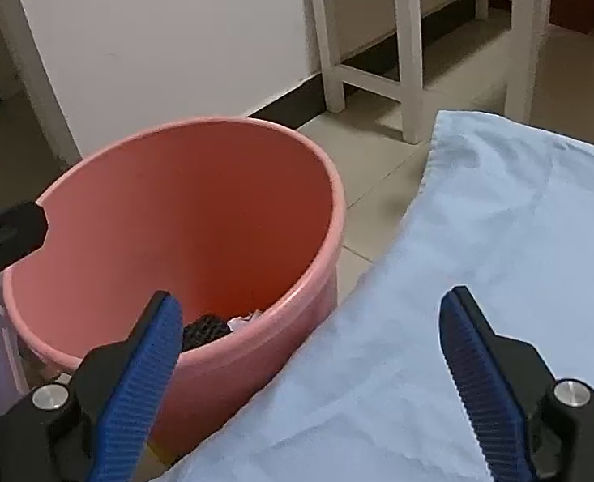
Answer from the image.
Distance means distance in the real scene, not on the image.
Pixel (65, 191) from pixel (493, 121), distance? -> approx 326 millimetres
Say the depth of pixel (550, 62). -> Looks like 1355 millimetres.
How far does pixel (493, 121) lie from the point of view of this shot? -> 345 millimetres from the camera.
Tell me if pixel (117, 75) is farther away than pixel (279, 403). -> yes
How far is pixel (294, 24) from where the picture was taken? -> I'd estimate 1112 millimetres.
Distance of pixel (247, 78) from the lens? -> Close to 1089 millimetres.
